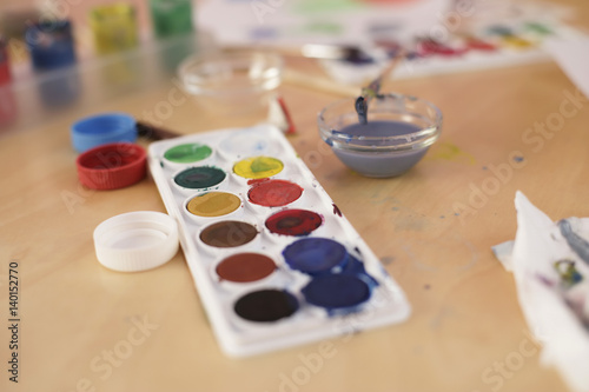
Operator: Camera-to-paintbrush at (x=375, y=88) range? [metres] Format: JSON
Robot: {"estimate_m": 0.645}
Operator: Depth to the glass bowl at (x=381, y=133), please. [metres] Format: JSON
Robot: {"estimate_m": 0.610}
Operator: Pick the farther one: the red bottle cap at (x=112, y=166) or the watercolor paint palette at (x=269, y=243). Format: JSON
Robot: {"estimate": "red bottle cap"}
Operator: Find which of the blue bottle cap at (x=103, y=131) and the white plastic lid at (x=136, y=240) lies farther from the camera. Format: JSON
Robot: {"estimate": "blue bottle cap"}
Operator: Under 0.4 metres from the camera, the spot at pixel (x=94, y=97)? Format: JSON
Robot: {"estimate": false}
